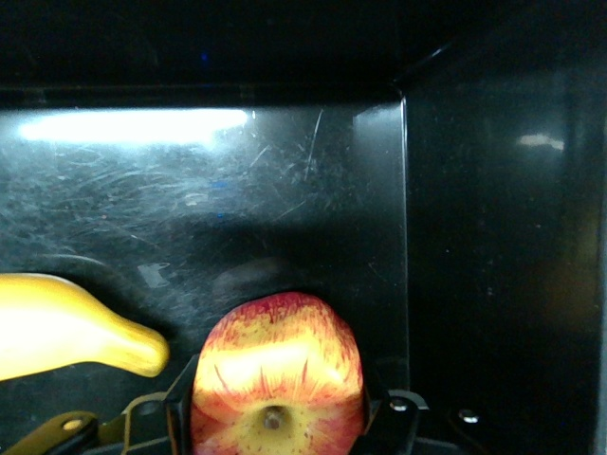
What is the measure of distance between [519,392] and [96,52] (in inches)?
7.26

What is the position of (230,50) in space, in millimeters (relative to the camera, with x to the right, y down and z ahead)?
(-26, -63, 127)

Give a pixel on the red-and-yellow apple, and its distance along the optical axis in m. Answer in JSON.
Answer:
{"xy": [274, 374], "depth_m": 0.120}

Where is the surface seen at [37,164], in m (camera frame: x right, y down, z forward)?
(-0.111, -0.028, 0.150)

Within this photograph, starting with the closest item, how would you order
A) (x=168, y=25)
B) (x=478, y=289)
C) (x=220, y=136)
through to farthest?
1. (x=168, y=25)
2. (x=478, y=289)
3. (x=220, y=136)

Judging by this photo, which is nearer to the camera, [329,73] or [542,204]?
[542,204]

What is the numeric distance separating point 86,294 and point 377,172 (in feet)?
0.45

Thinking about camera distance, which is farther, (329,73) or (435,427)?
(329,73)

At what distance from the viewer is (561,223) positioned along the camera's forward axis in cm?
10.4

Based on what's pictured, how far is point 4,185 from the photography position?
148 mm

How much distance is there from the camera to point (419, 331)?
0.612 ft

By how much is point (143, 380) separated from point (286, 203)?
0.11m

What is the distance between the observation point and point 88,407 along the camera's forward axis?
168 millimetres

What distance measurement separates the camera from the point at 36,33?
106mm

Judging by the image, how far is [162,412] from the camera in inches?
4.44

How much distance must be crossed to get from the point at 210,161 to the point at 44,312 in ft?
0.28

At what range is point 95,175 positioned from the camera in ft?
0.51

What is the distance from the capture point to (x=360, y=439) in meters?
0.09
